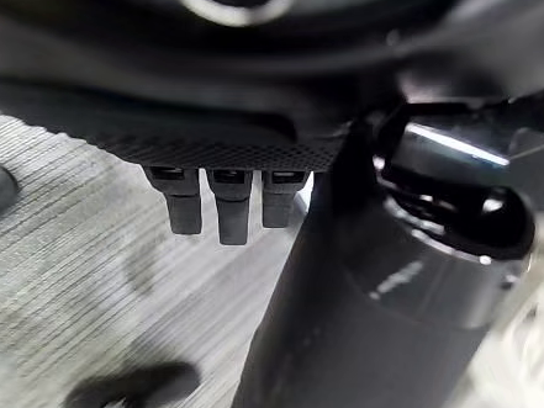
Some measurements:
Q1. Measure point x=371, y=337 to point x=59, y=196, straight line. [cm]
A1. 54.2

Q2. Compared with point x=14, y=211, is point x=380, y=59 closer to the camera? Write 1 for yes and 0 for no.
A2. 1

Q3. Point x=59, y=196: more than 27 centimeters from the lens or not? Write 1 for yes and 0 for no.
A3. 1

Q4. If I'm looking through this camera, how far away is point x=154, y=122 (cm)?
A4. 6.7

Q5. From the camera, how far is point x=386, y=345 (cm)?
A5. 6.3

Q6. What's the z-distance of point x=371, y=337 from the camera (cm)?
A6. 6.3

